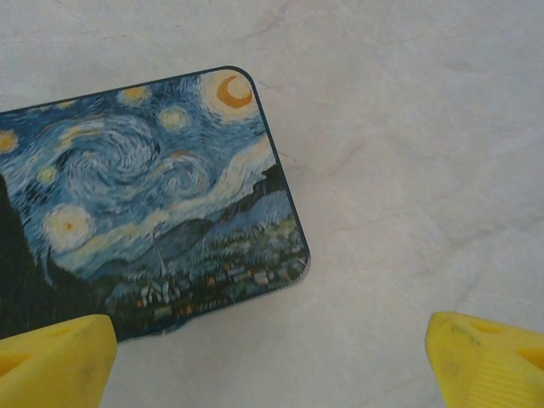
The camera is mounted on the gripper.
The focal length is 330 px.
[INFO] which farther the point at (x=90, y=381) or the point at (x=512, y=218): The point at (x=512, y=218).
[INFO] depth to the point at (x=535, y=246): 27.7 cm.
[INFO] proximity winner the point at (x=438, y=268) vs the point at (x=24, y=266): The point at (x=24, y=266).
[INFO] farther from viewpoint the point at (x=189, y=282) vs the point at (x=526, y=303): The point at (x=526, y=303).
